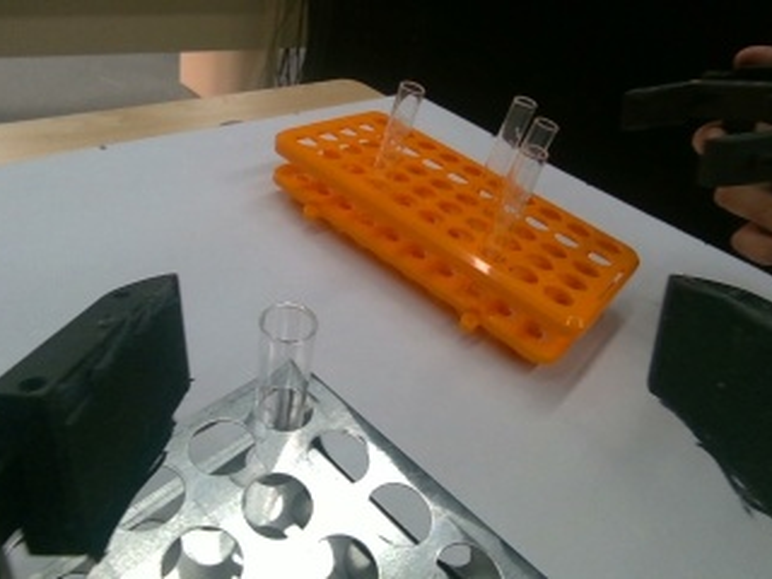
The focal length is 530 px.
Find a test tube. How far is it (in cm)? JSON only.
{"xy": [288, 322], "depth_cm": 14.1}
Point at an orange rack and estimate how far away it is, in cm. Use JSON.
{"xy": [529, 290], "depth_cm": 28.9}
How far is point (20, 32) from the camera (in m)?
1.313
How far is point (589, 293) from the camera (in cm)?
30.2
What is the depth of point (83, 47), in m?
1.434
